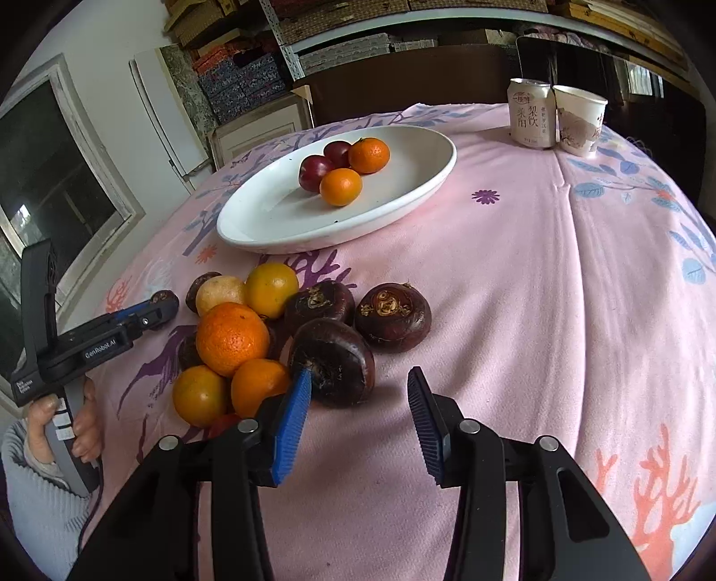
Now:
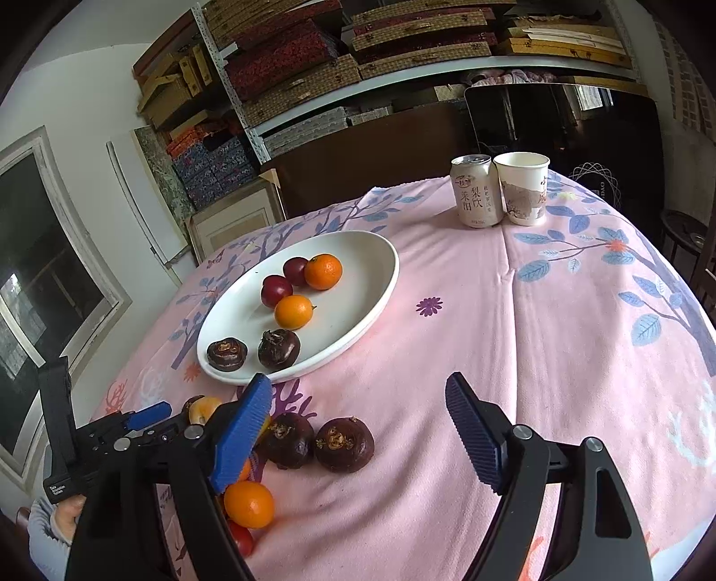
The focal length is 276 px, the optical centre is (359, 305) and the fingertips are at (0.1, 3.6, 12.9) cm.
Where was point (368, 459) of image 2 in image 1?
[424, 335]
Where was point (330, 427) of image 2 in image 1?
[379, 292]
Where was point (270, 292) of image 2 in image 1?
[308, 172]
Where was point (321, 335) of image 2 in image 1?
[365, 207]
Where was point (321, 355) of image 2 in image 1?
[368, 215]
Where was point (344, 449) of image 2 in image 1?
[398, 317]
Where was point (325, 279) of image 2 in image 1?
[371, 160]
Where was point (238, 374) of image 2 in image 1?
[263, 245]
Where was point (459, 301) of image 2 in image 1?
[516, 198]
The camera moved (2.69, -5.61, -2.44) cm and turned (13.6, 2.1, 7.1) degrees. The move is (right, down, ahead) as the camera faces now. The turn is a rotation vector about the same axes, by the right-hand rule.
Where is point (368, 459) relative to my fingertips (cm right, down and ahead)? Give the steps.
Match in image 1: (424, 335)
Lens distortion: too large to triangulate
Estimated depth: about 15.9 cm
Right of the camera: about 0.6 cm
Down from the camera: about 10.0 cm
Offset = (right, down, depth) - fingertips = (0.6, 10.0, 15.9) - (0.1, 3.6, 12.9) = (0.5, 6.4, 3.0) cm
Would the fingertips close on that exact spot? no
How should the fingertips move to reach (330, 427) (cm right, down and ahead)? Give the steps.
Match in image 1: (379, 292)
Lens distortion: too large to triangulate
Estimated depth: about 17.5 cm
Right of the camera: about -2.0 cm
Down from the camera: about 8.4 cm
Offset = (right, down, depth) - fingertips = (-2.0, 8.4, 17.5) - (0.1, 3.6, 12.9) = (-2.1, 4.8, 4.6) cm
Would the fingertips close on that exact spot? no
